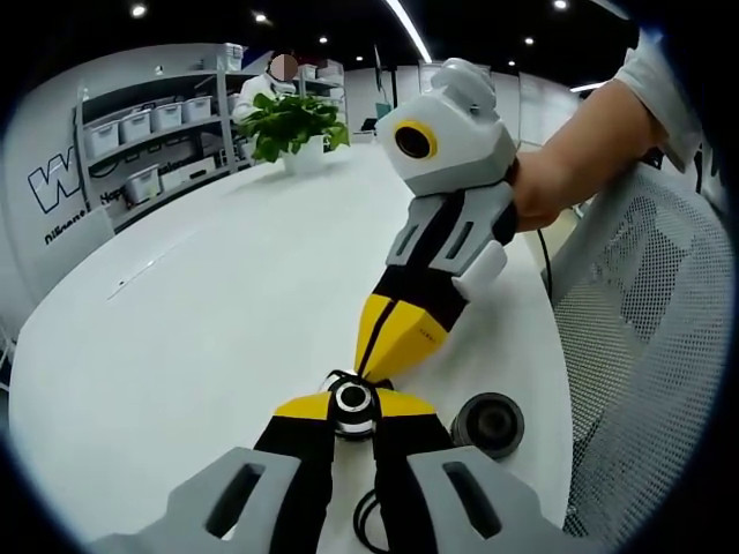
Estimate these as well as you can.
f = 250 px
Q: Of the surface at column 301, row 102 and the surface at column 360, row 356, which lies nearer to the camera?
A: I'd say the surface at column 360, row 356.
Q: Tell me the distance from the viewpoint to the surface at column 464, row 233. Measure in cm.
A: The surface at column 464, row 233 sits about 12.3 cm away.
Q: Please tell me the depth of the metal wheel located at column 353, row 398 as seen from the camera. Measure in cm.
A: The camera is 12.5 cm from the metal wheel located at column 353, row 398.
Q: Find the depth of the surface at column 379, row 300. Measure in cm.
A: It's 14.3 cm away.
Q: Estimate, in the real 3D scene, the distance from the surface at column 360, row 356 to the metal wheel located at column 353, row 398. Measure in cm.
A: Estimated: 2.5 cm.
